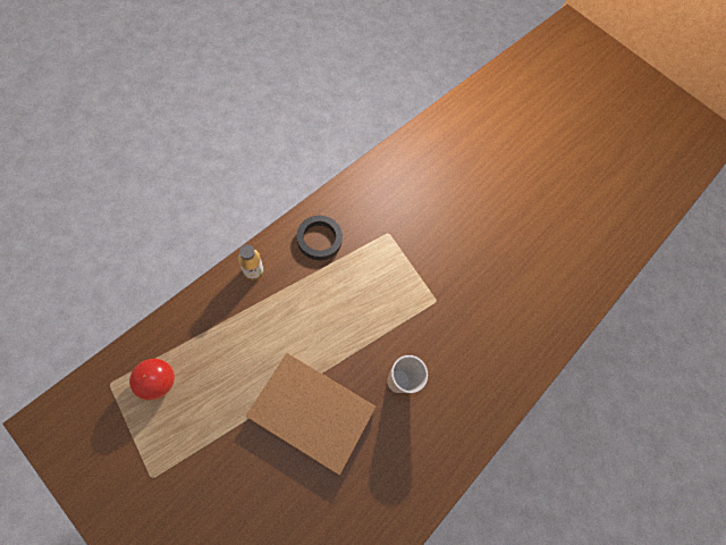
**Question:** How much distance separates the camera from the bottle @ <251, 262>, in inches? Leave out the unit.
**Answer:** 34.5

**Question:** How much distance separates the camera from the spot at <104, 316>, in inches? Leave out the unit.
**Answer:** 69.2

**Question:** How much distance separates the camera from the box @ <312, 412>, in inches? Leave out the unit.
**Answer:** 33.1

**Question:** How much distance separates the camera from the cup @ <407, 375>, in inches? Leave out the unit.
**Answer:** 35.8

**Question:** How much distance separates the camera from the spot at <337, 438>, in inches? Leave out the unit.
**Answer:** 32.6

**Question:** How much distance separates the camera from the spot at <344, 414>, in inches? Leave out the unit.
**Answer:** 33.3

